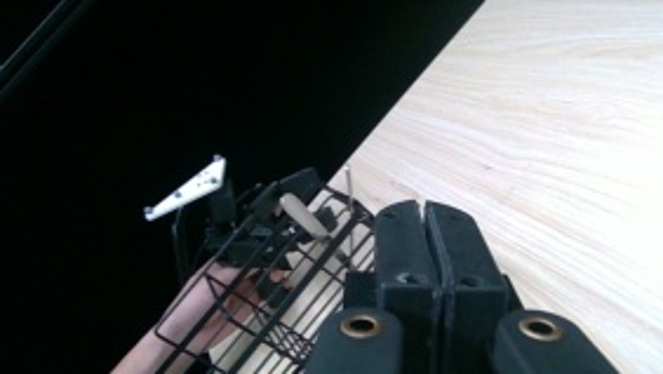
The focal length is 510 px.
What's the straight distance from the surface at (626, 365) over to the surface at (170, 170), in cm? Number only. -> 107.2
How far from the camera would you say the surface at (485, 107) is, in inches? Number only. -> 20.7
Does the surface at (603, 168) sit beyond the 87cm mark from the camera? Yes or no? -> no
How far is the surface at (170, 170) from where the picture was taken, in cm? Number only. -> 119.5
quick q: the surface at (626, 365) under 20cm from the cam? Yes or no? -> no
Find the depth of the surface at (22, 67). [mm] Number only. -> 943
